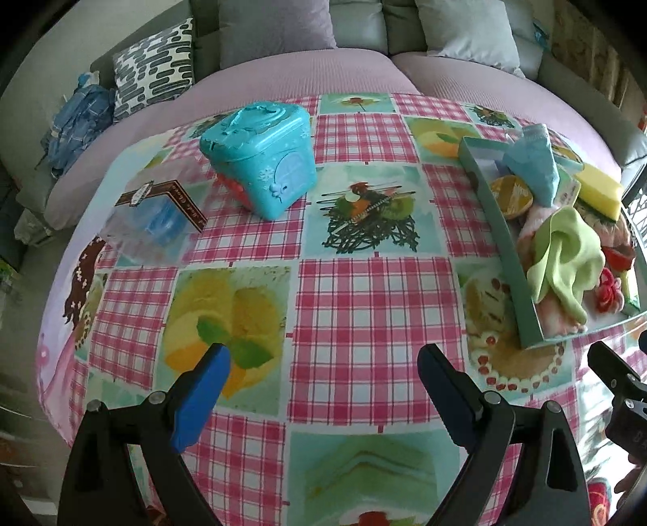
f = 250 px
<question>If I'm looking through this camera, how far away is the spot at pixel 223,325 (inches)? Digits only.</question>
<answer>7.3</answer>
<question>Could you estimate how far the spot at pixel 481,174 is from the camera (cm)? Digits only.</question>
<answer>19.2</answer>
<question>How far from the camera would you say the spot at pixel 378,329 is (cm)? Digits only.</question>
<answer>17.2</answer>
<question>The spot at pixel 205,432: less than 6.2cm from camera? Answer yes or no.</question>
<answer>no</answer>
